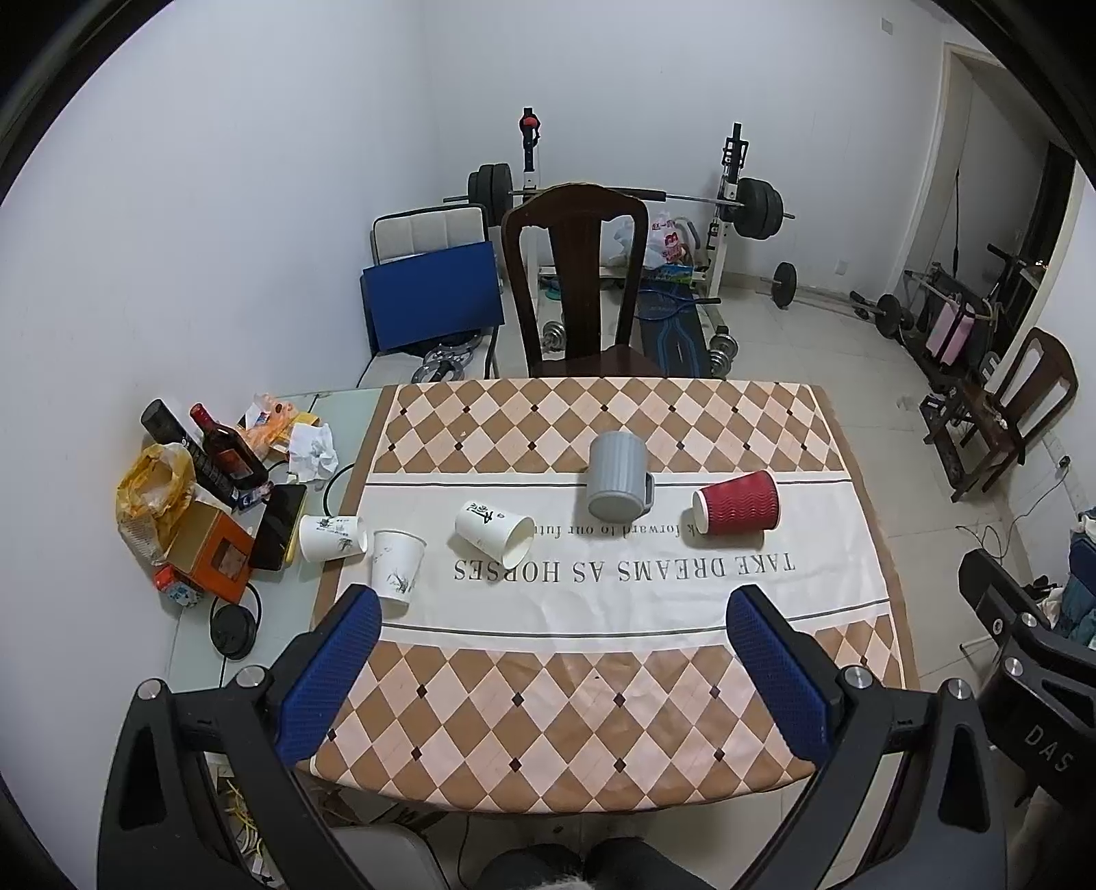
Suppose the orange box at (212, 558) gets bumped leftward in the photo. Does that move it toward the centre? no
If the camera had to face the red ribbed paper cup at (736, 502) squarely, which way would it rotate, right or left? right
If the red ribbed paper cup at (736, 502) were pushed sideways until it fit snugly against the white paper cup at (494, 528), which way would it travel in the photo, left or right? left
